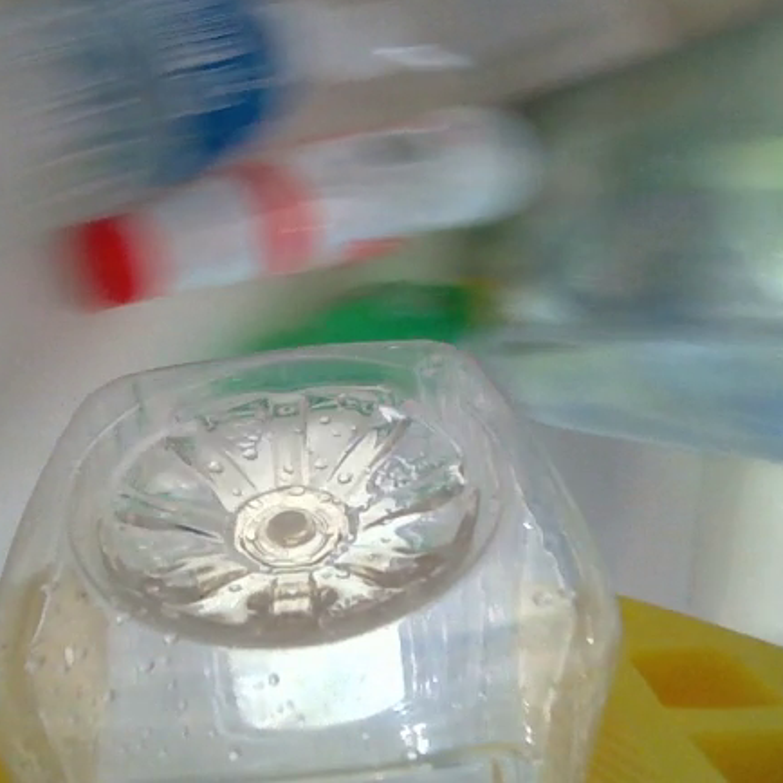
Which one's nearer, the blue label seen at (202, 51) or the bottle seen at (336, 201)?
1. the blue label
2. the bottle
1.
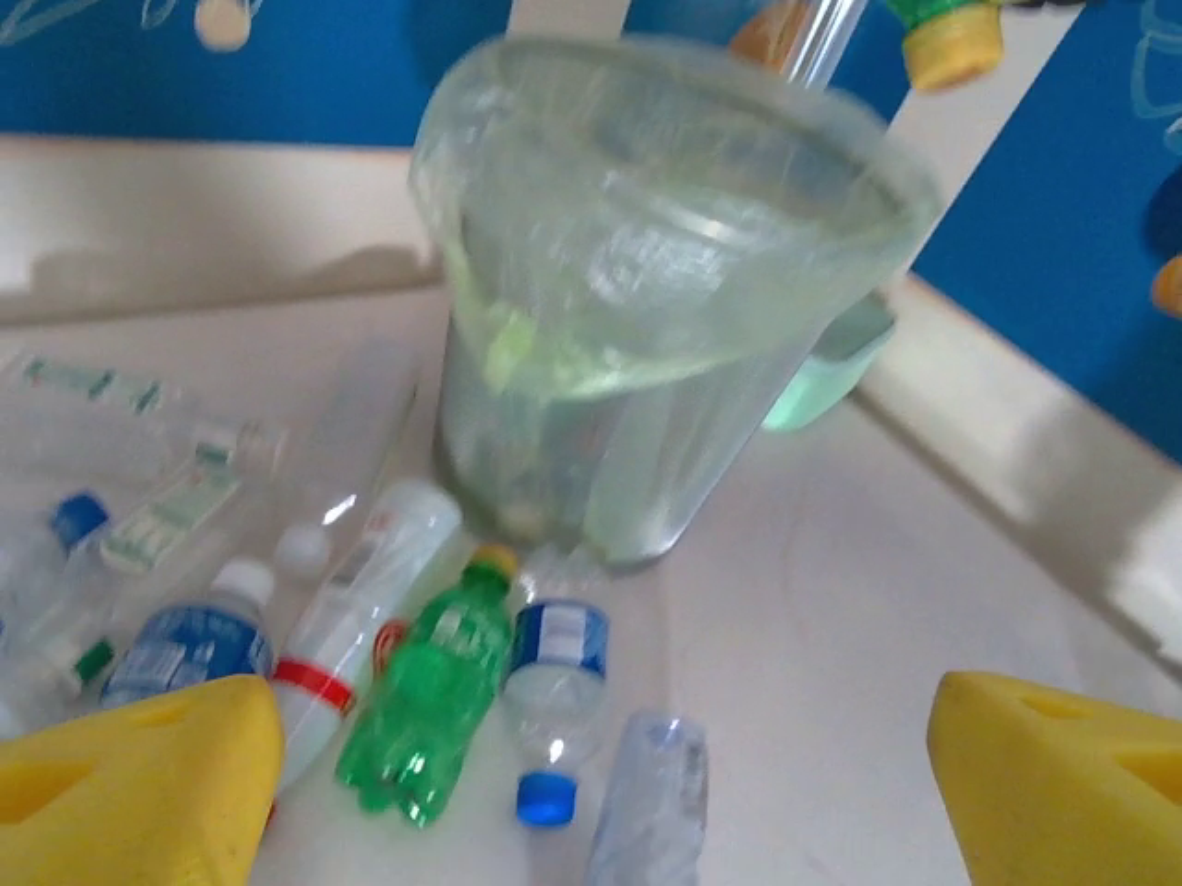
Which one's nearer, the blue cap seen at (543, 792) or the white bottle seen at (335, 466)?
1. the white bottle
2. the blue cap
2.
